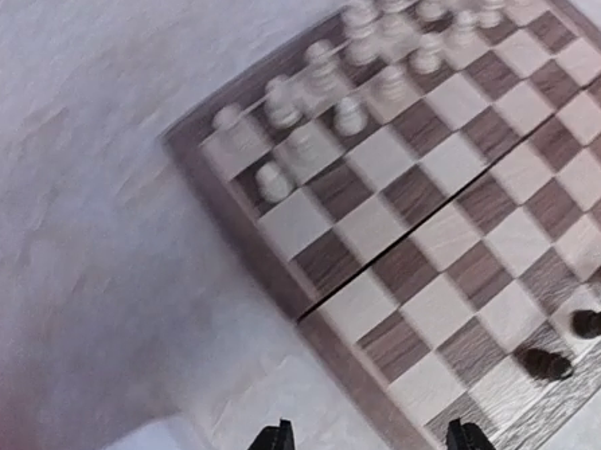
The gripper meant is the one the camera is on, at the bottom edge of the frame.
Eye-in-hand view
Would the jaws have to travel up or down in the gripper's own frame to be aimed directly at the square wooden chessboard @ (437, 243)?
Move down.
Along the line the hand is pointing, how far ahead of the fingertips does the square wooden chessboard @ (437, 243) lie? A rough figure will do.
Roughly 16 cm ahead of the tips.
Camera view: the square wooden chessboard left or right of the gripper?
Right!
